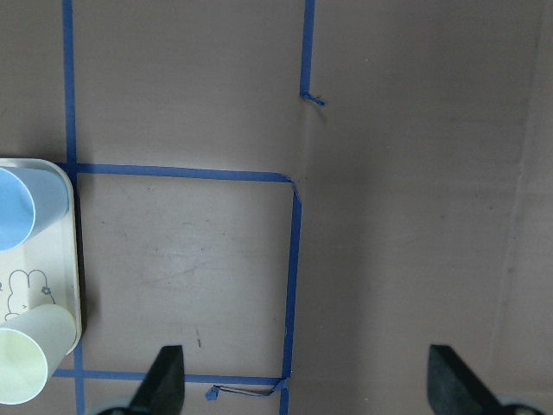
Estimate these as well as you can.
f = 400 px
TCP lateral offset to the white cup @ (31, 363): Left 28.2cm.
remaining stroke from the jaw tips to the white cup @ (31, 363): 25.6cm.
